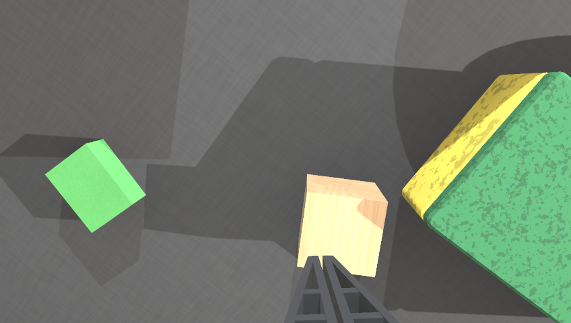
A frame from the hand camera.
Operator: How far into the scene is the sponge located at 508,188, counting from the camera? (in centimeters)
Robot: Close to 12.9 cm.
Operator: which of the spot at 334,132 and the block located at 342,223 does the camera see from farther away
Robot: That's the spot at 334,132.
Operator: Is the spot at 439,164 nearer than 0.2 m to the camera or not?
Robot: Yes
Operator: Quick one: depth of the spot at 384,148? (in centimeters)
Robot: 16.8 cm, roughly.
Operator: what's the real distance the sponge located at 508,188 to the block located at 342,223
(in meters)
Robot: That's roughly 0.056 m.
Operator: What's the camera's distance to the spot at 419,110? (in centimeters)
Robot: I'd estimate 16.4 cm.
